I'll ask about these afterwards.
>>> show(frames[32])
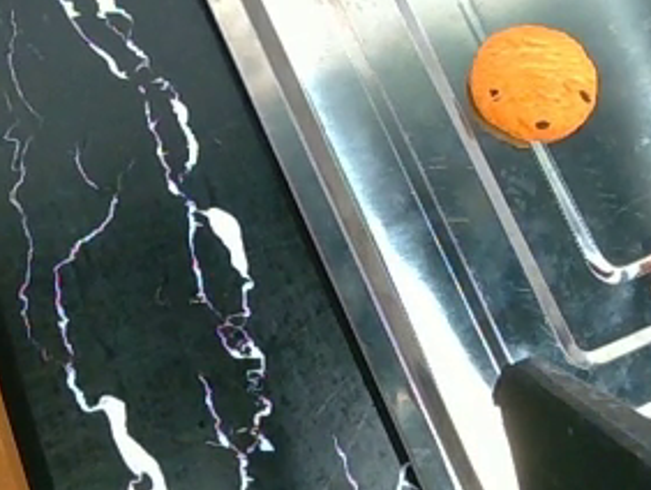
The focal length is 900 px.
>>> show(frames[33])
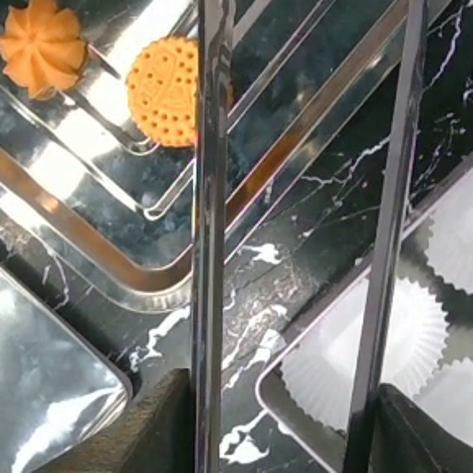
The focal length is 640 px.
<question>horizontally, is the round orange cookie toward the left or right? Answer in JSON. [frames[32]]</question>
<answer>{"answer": "right"}</answer>
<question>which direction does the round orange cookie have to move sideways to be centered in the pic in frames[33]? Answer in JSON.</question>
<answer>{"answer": "right"}</answer>
